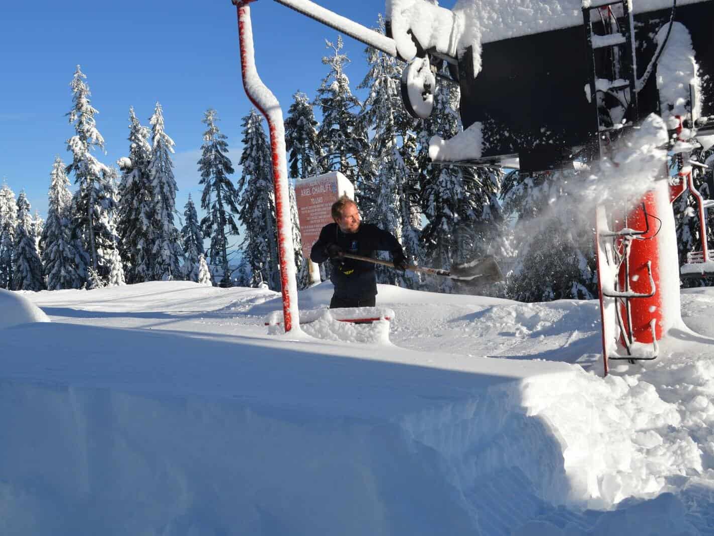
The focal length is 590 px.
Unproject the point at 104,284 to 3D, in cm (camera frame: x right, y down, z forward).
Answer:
(-1524, 99, 3578)

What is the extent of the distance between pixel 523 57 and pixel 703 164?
2.61m

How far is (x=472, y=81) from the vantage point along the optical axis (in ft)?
18.1

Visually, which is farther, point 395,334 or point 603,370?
point 395,334

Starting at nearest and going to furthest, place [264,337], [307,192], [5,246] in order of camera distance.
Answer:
[264,337]
[307,192]
[5,246]

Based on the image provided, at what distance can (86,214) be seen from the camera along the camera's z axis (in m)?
33.3

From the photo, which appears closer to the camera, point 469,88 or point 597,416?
point 597,416

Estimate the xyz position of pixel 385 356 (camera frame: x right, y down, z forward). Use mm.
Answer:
(163, 511, 3413)

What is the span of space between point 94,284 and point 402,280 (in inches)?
777

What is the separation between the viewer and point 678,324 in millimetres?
5246

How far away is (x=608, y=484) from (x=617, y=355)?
262 centimetres

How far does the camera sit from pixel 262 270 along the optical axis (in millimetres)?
35328

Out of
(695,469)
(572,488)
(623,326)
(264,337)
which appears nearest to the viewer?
(572,488)

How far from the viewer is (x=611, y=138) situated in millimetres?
4831

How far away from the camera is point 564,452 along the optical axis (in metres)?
2.52

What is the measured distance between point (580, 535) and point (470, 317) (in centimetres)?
634

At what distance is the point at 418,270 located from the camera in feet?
19.2

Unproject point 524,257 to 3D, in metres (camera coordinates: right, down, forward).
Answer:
(5.66, -0.37, 19.94)

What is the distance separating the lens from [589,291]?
19158 mm

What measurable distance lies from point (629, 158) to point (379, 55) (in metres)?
21.5

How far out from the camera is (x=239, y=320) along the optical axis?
33.0 ft

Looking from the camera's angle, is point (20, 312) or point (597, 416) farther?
point (20, 312)

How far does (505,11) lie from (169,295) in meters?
11.7
